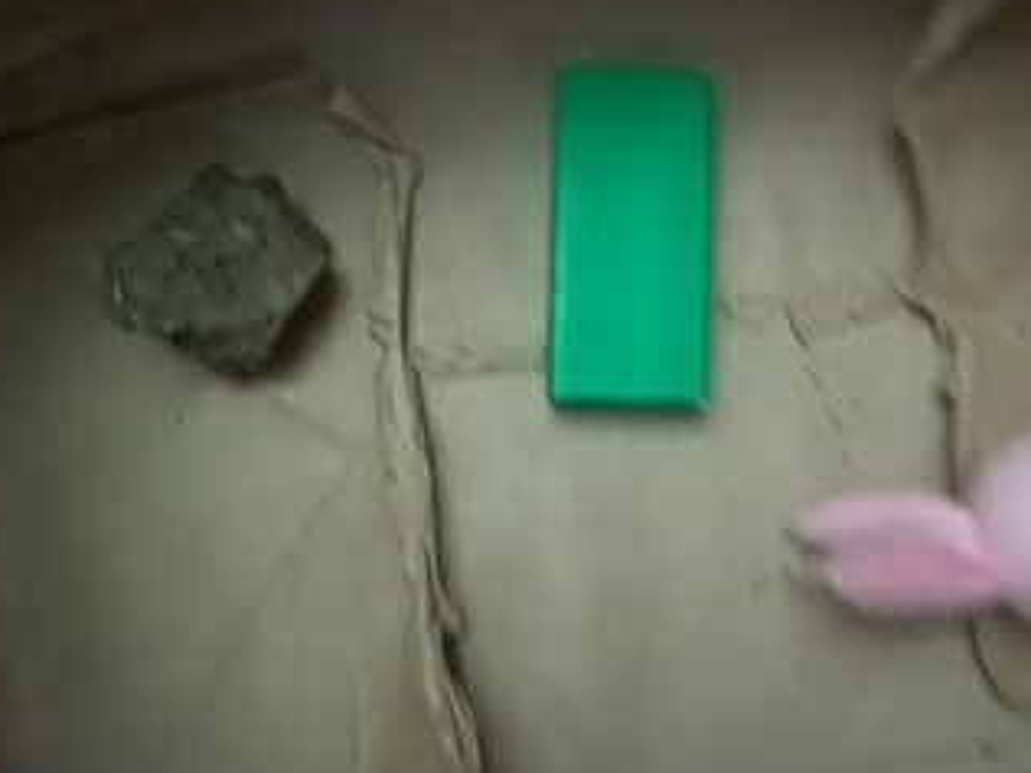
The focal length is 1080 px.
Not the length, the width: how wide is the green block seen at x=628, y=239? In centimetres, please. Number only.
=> 3.0
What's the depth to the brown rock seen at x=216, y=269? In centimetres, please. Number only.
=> 19.5
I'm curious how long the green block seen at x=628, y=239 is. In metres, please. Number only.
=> 0.065
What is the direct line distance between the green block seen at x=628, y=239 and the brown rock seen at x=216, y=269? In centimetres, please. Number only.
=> 7.5
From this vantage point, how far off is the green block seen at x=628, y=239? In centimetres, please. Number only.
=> 19.9
